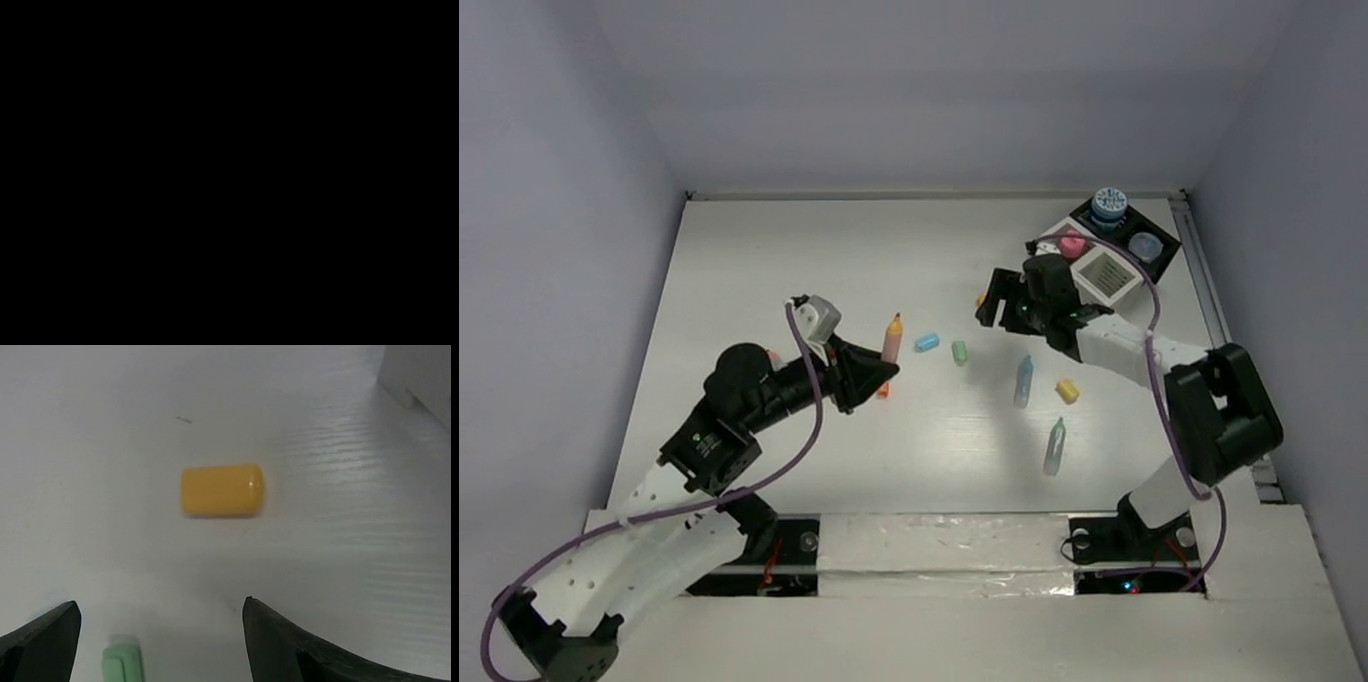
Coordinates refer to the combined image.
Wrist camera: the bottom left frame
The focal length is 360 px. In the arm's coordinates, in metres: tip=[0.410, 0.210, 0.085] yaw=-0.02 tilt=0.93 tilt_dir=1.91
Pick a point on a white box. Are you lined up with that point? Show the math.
White box: at (423, 372)
Where the gripper would land if it went straight down: (205, 594)
Gap right in the picture ≈ 0.094 m
Gap up in the picture ≈ 0.083 m
Picture right, in the arm's axes = (cos(yaw), sin(yaw)) = (cos(-0.02), sin(-0.02)) = (1.000, -0.020)
Picture up, in the arm's axes = (-sin(yaw), cos(yaw)) = (0.020, 1.000)
Move = gap right × picture right + gap up × picture up = 0.094 × (1.000, -0.020) + 0.083 × (0.020, 1.000) = (0.096, 0.081) m
Goal = tip + move = (0.410, 0.210) + (0.096, 0.081) = (0.506, 0.291) m
Length of the move = √(0.096² + 0.081²) = 0.126 m
Lined up (within 0.02 m)? 0.126 ≥ 0.02, so no
